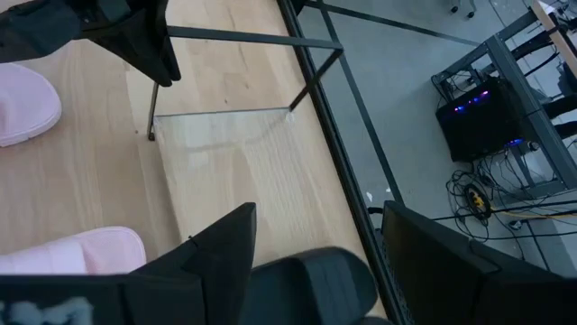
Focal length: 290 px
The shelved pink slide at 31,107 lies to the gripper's left.
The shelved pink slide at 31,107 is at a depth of 30.5 cm.
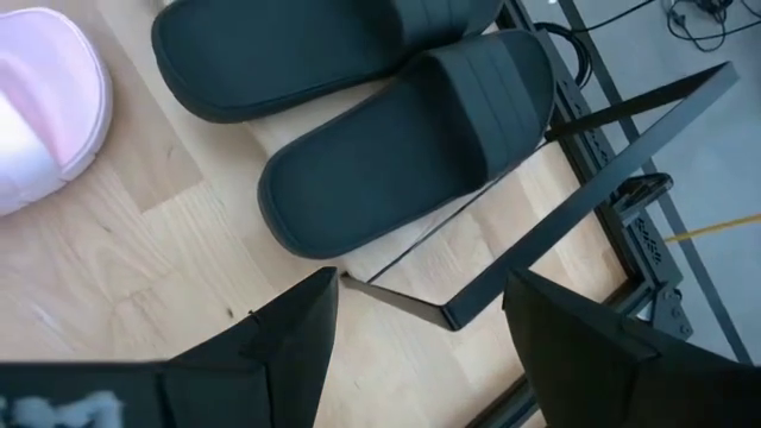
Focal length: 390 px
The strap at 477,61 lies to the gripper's right.
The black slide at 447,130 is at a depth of 24.9 cm.
